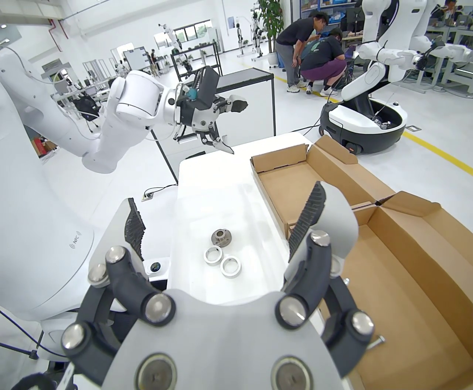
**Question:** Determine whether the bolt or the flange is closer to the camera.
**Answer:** The bolt is nearer the lens.

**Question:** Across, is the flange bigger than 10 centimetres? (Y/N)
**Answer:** N

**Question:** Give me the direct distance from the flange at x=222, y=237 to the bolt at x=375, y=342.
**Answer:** roughly 35.4 centimetres

